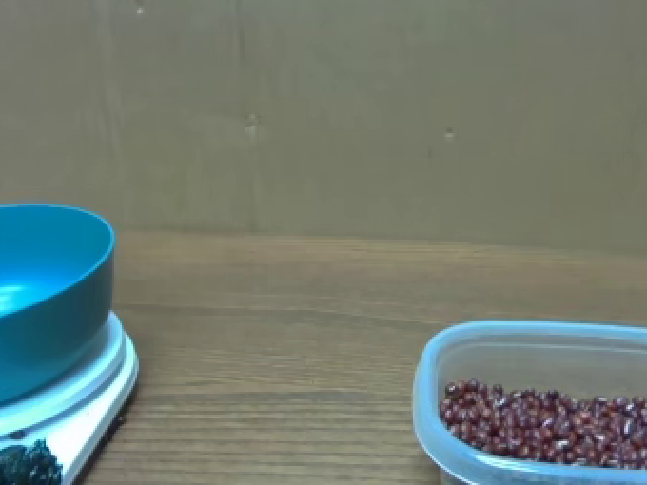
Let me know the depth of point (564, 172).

Looks like 57.6 centimeters.

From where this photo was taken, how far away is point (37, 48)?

61.9 centimeters, roughly.

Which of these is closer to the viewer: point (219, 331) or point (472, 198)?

Should be point (219, 331).

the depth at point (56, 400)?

About 35.1 centimeters.

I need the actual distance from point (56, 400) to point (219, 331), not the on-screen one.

Close to 14.7 centimeters.

